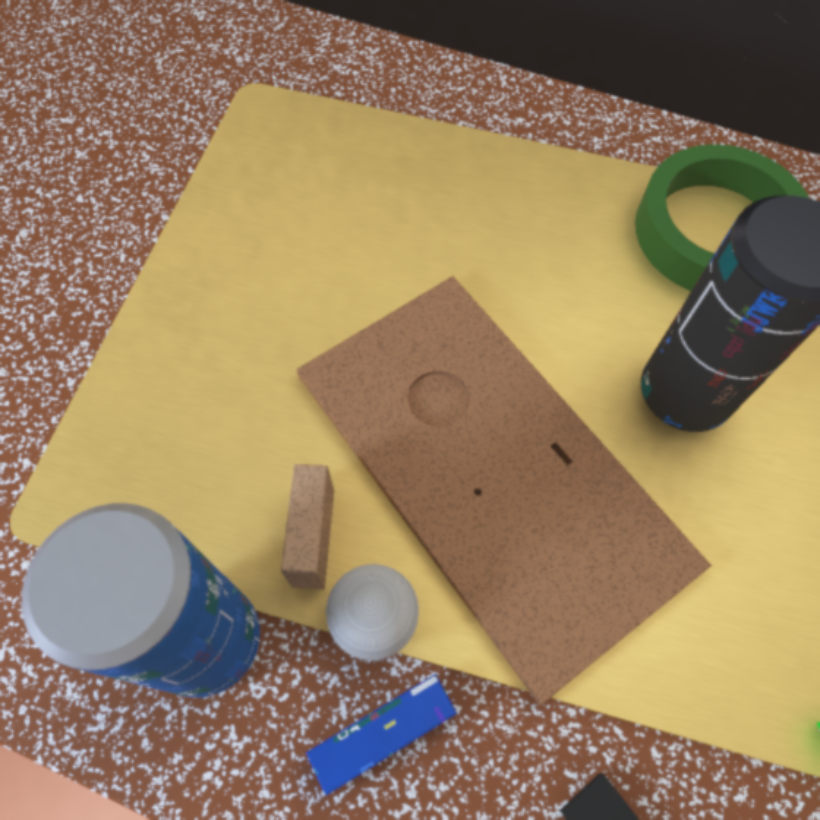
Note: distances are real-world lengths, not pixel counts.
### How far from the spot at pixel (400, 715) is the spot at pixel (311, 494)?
Roughly 10.7 centimetres.

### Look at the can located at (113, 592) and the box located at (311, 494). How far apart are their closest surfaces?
Roughly 2.0 centimetres.

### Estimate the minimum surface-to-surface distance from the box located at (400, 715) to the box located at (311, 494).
Roughly 6.2 centimetres.

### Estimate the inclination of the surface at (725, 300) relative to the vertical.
Roughly 0°.

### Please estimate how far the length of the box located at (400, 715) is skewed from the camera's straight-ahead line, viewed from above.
Roughly 59°.

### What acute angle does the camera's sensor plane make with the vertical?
Roughly 65°.

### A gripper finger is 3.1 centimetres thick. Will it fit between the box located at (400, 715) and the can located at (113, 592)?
Yes.

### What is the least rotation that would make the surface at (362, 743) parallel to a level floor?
Roughly 0°.

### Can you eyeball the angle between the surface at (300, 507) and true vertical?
Roughly 90°.

